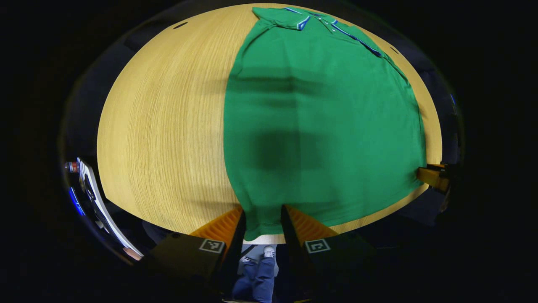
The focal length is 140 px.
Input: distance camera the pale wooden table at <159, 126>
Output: 12.8 cm
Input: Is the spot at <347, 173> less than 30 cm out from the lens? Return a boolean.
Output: True
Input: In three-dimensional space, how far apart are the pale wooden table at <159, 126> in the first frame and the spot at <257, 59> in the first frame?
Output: 15.9 cm
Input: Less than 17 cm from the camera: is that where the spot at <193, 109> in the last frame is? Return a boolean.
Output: True
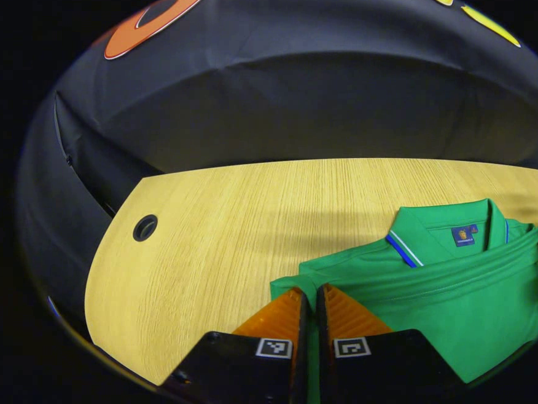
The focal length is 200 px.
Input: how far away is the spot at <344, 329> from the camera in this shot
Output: 7.4 cm
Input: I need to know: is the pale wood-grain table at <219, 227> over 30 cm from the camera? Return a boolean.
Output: False
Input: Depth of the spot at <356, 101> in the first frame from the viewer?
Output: 13.8 cm
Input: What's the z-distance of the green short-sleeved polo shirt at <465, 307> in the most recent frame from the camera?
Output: 8.4 cm
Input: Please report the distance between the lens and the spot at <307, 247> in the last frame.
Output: 18.8 cm
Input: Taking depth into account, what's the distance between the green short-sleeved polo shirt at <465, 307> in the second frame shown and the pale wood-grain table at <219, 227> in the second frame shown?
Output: 29.1 cm
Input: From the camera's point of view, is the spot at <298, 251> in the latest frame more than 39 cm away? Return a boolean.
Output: False
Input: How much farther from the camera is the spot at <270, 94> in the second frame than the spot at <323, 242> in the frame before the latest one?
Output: 14.5 cm
